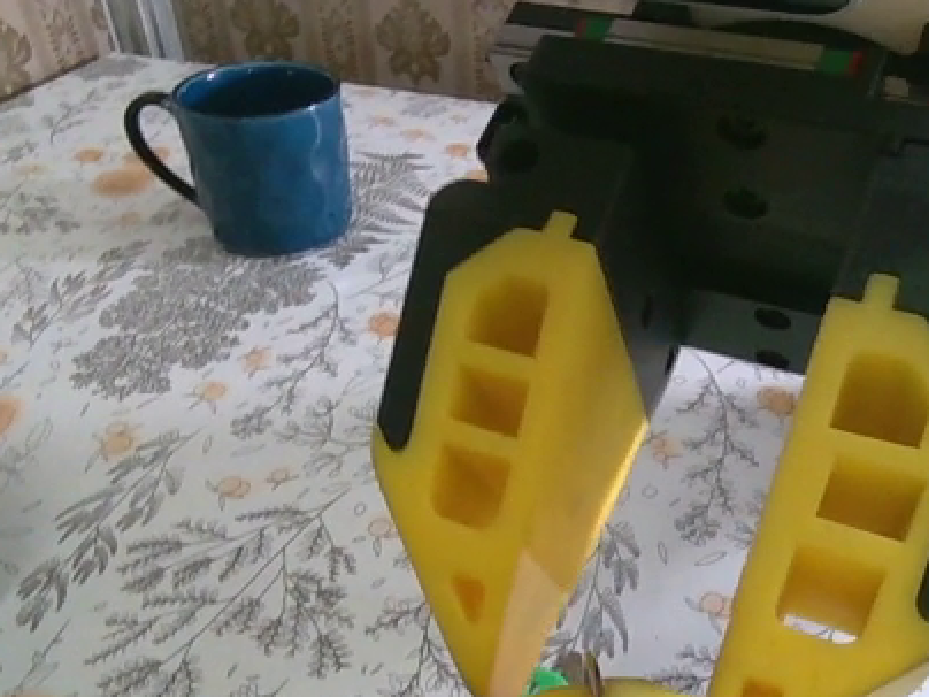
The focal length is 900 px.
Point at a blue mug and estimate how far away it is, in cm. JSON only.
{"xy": [263, 125], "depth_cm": 45.5}
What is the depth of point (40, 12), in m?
0.71
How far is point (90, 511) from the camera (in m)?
0.36
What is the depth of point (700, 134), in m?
0.12
